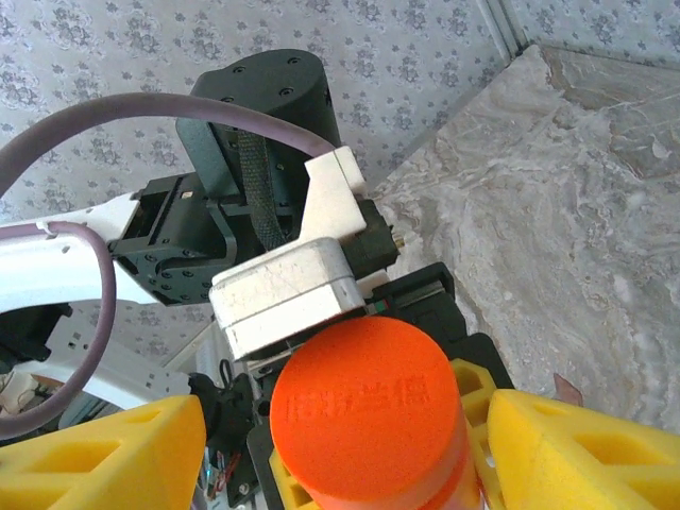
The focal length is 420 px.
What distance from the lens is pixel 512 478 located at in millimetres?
82

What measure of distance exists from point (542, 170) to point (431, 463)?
0.55 meters

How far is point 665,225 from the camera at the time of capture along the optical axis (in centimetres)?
42.0

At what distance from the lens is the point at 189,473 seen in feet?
0.28

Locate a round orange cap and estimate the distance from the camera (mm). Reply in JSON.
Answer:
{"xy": [367, 408], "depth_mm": 101}

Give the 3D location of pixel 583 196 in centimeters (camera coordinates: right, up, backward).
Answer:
(29.2, 7.2, -49.6)

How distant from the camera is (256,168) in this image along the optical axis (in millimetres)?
170

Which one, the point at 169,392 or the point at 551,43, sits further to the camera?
the point at 551,43

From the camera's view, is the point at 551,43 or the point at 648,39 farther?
the point at 551,43

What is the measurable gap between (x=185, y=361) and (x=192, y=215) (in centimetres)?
70.4

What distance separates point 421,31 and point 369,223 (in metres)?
0.71

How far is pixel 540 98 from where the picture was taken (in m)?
0.63

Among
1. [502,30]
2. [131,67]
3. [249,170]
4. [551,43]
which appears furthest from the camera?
[502,30]

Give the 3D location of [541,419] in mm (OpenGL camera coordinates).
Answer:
(36, -30, -75)

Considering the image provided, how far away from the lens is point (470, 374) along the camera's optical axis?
15.6cm

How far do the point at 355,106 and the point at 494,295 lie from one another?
0.43 m

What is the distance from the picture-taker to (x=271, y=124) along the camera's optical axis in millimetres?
142

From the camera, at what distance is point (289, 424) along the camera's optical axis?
0.343 feet
